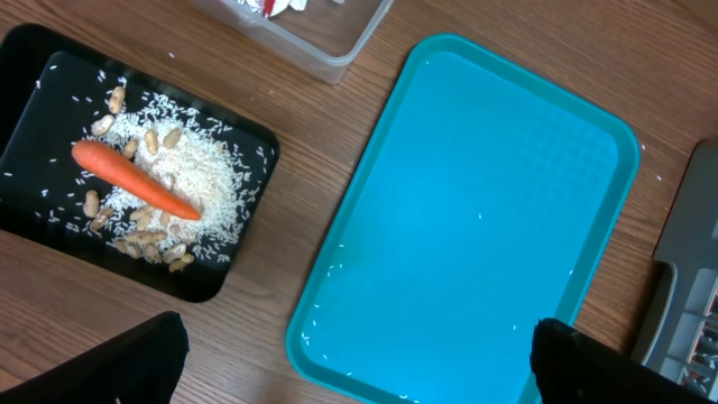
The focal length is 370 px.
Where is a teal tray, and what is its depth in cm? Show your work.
Location: (477, 217)
Edges: (348, 191), (582, 297)
Size in pixels = sqrt((582 - 348)^2 + (297 - 191)^2) = 257 px
Physical size: about 30.1 cm
Depth = focal length * physical size / size in pixels = 370 * 30.1 / 257 = 43.3 cm
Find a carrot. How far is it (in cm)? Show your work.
Location: (95, 156)
Edges: (75, 144), (197, 219)
Size in pixels = sqrt((197 - 75)^2 + (219 - 144)^2) = 143 px
Physical size: about 13.3 cm
Depth = focal length * physical size / size in pixels = 370 * 13.3 / 143 = 34.4 cm
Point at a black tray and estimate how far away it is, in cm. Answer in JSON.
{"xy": [43, 118], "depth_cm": 36.8}
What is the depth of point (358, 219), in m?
0.408
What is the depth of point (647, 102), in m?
0.448
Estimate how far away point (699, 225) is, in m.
0.415
